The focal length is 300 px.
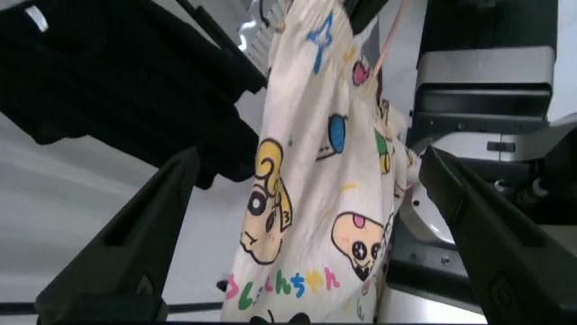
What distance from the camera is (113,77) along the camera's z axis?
53.4 centimetres

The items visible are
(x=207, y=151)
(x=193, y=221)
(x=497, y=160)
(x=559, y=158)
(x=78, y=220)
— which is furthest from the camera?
(x=193, y=221)

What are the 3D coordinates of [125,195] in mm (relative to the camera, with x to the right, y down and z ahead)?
(-763, 145, 1389)

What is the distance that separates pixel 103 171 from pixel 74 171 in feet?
0.346

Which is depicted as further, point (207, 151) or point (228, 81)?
point (207, 151)

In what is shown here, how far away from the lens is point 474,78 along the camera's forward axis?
36.2 cm

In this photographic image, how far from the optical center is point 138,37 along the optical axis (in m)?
0.481

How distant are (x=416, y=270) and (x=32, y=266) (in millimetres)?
1379

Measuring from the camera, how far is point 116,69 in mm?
524

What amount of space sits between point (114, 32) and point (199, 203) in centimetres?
112.0

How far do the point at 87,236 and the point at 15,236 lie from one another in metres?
0.250

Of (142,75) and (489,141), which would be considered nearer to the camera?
(489,141)

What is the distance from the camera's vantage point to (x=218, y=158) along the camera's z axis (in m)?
0.845

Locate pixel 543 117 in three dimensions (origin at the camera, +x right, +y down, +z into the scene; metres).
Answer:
(0.313, -0.058, 0.351)

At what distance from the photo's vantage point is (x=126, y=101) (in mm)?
594

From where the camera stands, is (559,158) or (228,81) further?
(228,81)

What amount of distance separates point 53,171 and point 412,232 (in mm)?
1310

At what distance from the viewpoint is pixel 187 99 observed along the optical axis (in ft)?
2.007

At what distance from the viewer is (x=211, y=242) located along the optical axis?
53.95 inches

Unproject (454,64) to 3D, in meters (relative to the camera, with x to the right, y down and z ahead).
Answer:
(0.221, -0.131, 0.379)

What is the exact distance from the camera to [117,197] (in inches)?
53.97

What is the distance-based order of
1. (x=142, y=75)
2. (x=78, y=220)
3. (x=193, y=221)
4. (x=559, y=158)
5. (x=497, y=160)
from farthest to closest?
(x=193, y=221)
(x=78, y=220)
(x=142, y=75)
(x=497, y=160)
(x=559, y=158)

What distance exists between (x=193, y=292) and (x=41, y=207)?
2.281 feet
